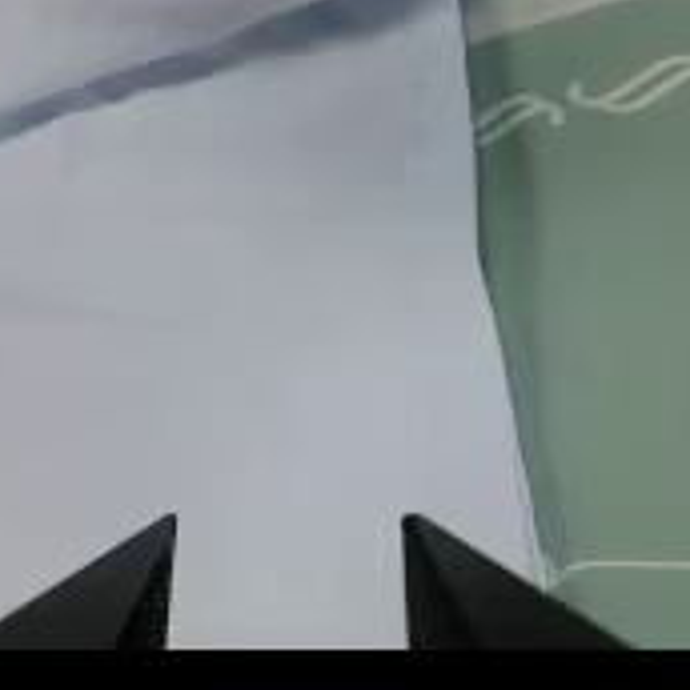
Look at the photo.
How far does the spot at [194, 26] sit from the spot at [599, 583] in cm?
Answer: Best guess: 19.4 centimetres.
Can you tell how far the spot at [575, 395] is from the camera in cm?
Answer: The depth is 24.2 centimetres.
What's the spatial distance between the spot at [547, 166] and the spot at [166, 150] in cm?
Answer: I'd say 12.0 centimetres.
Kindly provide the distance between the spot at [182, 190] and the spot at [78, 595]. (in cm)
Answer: Roughly 16.8 centimetres in a straight line.
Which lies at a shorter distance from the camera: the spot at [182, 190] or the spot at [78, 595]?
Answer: Should be the spot at [78, 595].
